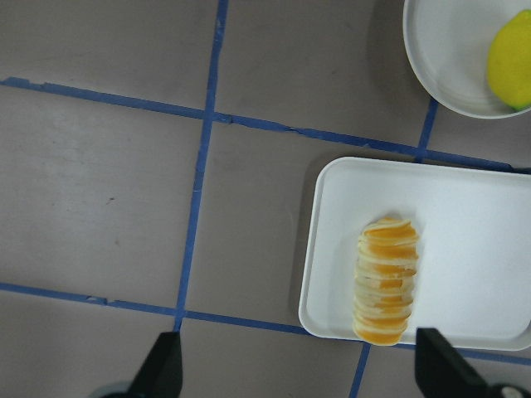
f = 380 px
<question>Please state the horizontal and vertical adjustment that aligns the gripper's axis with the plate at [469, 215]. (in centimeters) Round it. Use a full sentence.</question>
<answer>You point straight at the plate at [469, 215] after moving 22 centimeters to the right and 1 centimeter up.</answer>
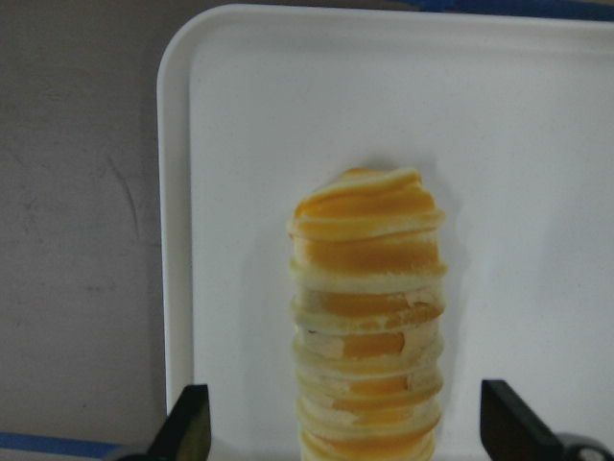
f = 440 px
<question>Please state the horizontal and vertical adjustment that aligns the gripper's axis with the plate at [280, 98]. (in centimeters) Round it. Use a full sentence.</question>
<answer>You point straight at the plate after moving 2 centimeters to the left and 11 centimeters up.</answer>
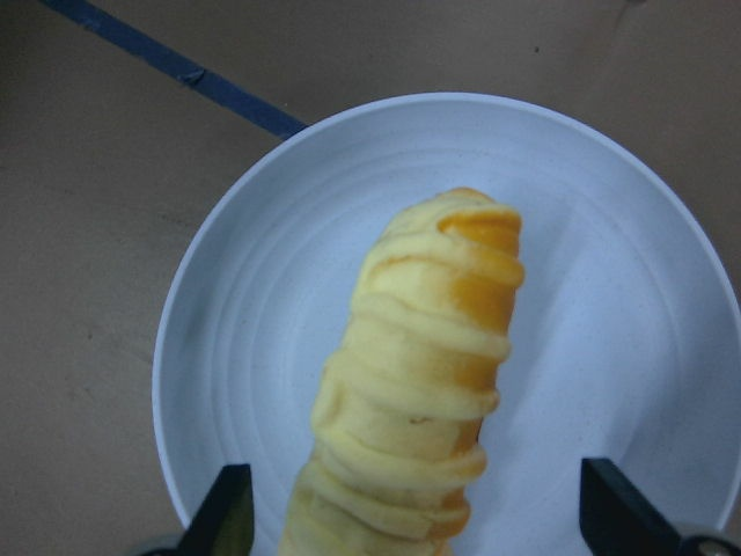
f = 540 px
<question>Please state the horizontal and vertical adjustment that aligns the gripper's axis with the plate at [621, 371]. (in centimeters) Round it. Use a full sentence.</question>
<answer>You point straight at the plate after moving 8 centimeters to the right and 2 centimeters up.</answer>
